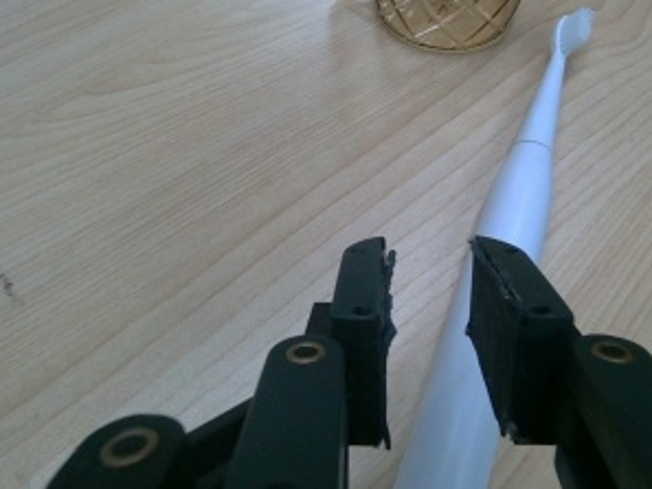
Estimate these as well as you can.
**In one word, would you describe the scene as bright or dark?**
Bright

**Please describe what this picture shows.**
A black two-fingered gripper is positioned over a light wood-grain surface on which a white electric toothbrush lies, with part of a golden-brown woven-looking object visible at the top edge.

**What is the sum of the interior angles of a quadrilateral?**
The interior angles of a quadrilateral sum to 360 degrees.

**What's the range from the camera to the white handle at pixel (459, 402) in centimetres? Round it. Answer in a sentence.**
Looking through the camera, the white handle at pixel (459, 402) is about 14 centimetres away.

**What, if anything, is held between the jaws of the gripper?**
The gripper is open and holds nothing between its jaws.

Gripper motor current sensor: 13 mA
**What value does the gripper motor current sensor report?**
13 mA

